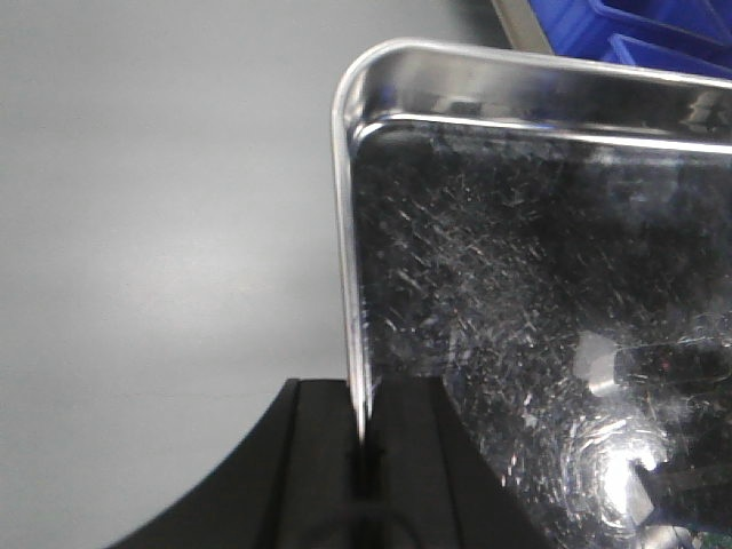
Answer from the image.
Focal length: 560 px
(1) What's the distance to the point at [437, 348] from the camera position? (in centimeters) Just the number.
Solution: 14.3
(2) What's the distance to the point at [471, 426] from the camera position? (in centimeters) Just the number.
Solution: 14.1
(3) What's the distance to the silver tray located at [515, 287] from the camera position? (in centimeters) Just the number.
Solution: 15.5
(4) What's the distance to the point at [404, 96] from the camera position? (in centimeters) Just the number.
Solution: 17.5
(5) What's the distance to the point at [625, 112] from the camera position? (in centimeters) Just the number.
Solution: 20.1
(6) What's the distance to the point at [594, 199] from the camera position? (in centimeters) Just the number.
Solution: 17.8
